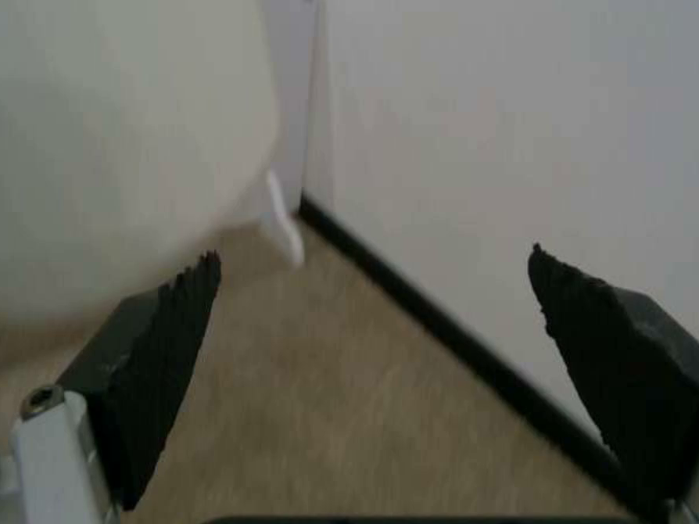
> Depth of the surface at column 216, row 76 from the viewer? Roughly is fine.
Approximately 59 cm
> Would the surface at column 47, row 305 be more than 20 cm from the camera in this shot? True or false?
True
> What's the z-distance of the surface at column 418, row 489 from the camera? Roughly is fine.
Approximately 52 cm
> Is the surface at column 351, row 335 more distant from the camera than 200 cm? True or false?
False
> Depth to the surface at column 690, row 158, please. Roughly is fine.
Approximately 36 cm
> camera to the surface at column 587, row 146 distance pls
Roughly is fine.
Approximately 42 cm
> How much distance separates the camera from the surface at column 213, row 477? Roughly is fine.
Approximately 47 cm
